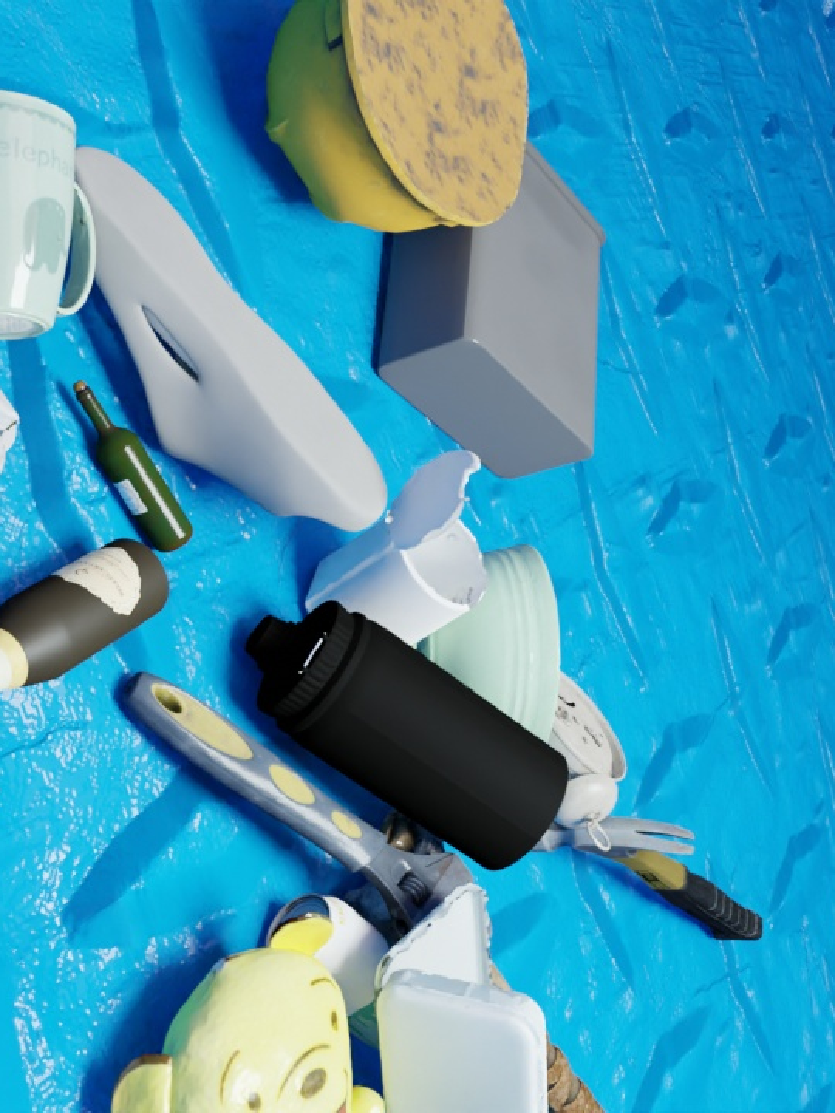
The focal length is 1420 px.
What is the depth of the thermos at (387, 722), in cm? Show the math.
Opposite edges: (256, 626), (550, 828)
Real size across the line of sight ≈ 21.3 cm
Size in the image = √((550 - 256)² + (828 - 626)²) = 357 px
Depth = focal length · real size / size in the image = 1420 · 21.3 / 357 = 84.7 cm
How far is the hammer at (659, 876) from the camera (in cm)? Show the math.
Opposite edges: (553, 826), (763, 928)
Real size across the line of sight ≈ 18.9 cm
Size in the image = √((763 - 553)² + (928 - 826)²) = 233 px
Depth = focal length · real size / size in the image = 1420 · 18.9 / 233 = 115.2 cm
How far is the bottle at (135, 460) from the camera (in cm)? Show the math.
Opposite edges: (75, 382), (176, 550)
Real size across the line of sight ≈ 10.8 cm
Size in the image = √((176 - 75)² + (550 - 382)²) = 196 px
Depth = focal length · real size / size in the image = 1420 · 10.8 / 196 = 78.2 cm
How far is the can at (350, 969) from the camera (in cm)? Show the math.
Opposite edges: (268, 927), (378, 1042)
Real size across the line of sight ≈ 9.2 cm
Size in the image = √((378 - 268)² + (1042 - 927)²) = 159 px
Depth = focal length · real size / size in the image = 1420 · 9.2 / 159 = 82.2 cm
